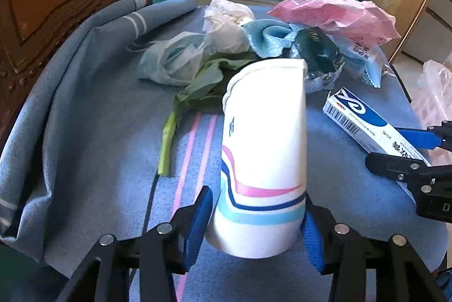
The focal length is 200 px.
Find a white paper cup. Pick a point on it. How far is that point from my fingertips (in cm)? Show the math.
Where the fingertips would meet: at (251, 192), depth ≈ 13.1 cm
White paper cup: at (263, 158), depth ≈ 9.2 cm
Ahead = object depth − fingertip depth = 9.2 − 13.1 = -3.9 cm
Right of the fingertips ≈ 0.6 cm
Down from the fingertips ≈ -2.6 cm
Straight-line distance = √(ahead² + right² + down²) = √((-3.9)² + 0.6² + (-2.6)²) = 4.7 cm
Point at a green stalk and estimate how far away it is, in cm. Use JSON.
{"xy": [194, 89], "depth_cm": 14.4}
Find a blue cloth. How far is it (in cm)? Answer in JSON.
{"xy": [95, 142], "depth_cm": 14.5}
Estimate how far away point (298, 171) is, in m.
0.093
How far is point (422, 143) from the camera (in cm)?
14.0
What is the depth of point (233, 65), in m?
0.153
